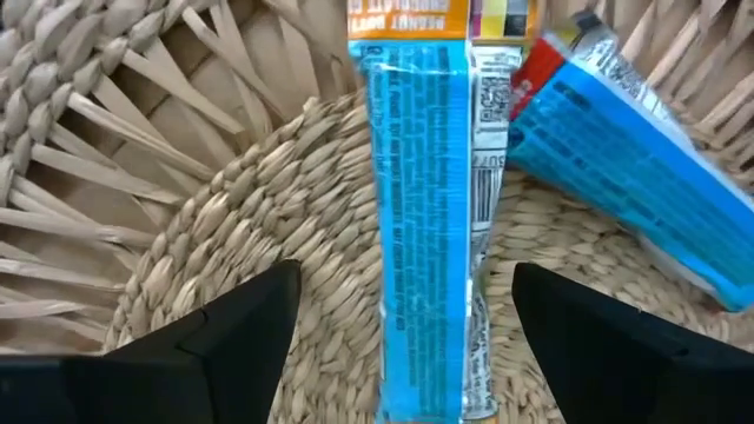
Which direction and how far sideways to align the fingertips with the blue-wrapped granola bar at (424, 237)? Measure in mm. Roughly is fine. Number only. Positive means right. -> 2
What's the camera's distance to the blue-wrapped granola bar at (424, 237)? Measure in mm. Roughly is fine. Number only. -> 103
